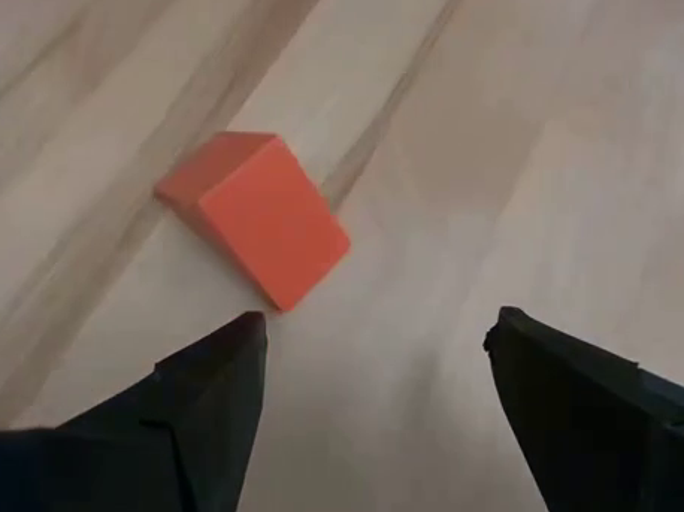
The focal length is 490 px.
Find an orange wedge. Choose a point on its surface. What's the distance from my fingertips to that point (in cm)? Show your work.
Where the fingertips would meet: pixel (380, 330), depth ≈ 10.9 cm
Orange wedge: pixel (257, 217), depth ≈ 12.8 cm
Ahead = object depth − fingertip depth = 12.8 − 10.9 = 1.9 cm
Right of the fingertips ≈ -3.1 cm
Down from the fingertips ≈ -2.7 cm
Distance = √(ahead² + right² + down²) = √(1.9² + (-3.1)² + (-2.7)²) = 4.5 cm
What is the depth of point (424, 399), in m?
0.136
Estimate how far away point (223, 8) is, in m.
0.183
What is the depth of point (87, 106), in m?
0.164
